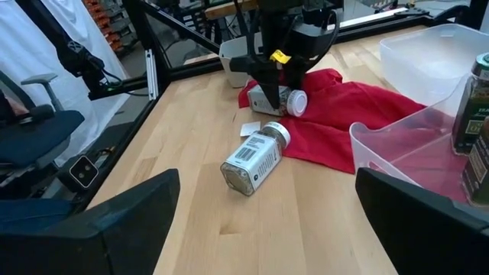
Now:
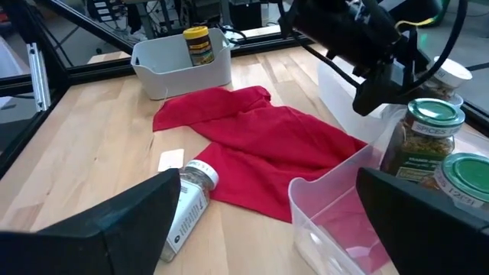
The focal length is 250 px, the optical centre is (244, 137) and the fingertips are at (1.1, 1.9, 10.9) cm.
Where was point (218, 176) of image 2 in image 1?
[290, 138]
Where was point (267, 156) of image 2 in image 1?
[334, 125]
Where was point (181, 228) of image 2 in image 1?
[258, 169]
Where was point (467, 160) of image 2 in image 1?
out of view
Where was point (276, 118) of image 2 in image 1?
[343, 92]
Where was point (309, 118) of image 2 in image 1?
[375, 89]
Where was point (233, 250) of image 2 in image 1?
[301, 190]
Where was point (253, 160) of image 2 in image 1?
[321, 126]
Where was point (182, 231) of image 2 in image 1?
[259, 172]
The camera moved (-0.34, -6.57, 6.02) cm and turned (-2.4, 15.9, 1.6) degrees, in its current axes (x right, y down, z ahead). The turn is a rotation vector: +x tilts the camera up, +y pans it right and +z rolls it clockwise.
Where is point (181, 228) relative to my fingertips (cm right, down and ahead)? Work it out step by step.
Same point in image 1: (258, 169)
Lens distortion: small
With the camera's turn undone = (258, 169) rotated by (2.4, -15.9, -1.6) degrees = (189, 160)
Parallax in y = 160 - 228 = -68 px
Pixels from centre = 160 - 137 = 23 px
Depth = (focal length * move down - pixels from centre * move ahead) / parallax = (250 * (-6.57) - 23 * 6.02) / (-68) = (-1642.5 - 138.46) / (-68) = -1780.96 / (-68) = 26.2 cm
Right of the camera = (x - centre x) * depth / focal length = (181 - 244) * 26.2 / 250 = -6.6 cm
Down from the camera = (y - centre y) * depth / focal length = (228 - 137) * 26.2 / 250 = 9.5 cm
From the fingertips = (right, down, depth) - fingertips = (-6.6, 9.5, 26.2) - (1.1, 1.9, 10.9) = (-7.7, 7.6, 15.3) cm
Between the fingers? no
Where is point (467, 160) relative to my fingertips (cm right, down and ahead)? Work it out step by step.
Same point in image 1: out of view, so can't triangulate
Depth ≈ 17.9 cm
Right of the camera = (x - centre x) * depth / focal length = (467 - 244) * 17.9 / 250 = 16.0 cm
Down from the camera = (y - centre y) * depth / focal length = (160 - 137) * 17.9 / 250 = 1.6 cm
From the fingertips = (right, down, depth) - fingertips = (16.0, 1.6, 17.9) - (1.1, 1.9, 10.9) = (14.9, -0.3, 7.0) cm
Between the fingers? no
